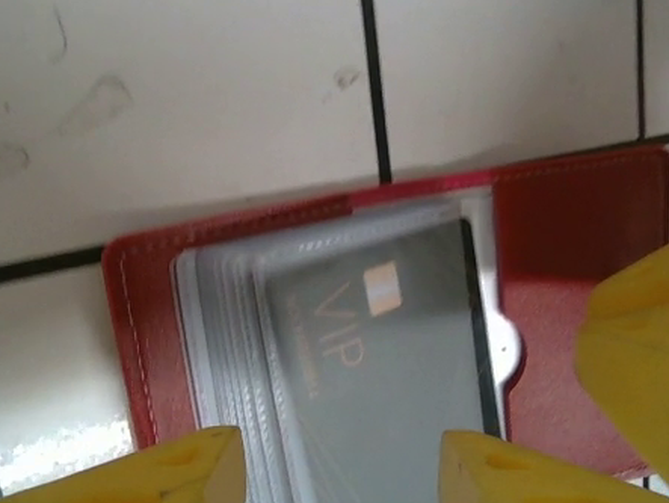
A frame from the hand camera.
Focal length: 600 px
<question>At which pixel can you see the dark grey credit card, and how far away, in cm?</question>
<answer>(382, 372), 14.6 centimeters</answer>
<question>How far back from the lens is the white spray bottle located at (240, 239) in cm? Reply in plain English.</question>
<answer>I can't see the white spray bottle here.</answer>
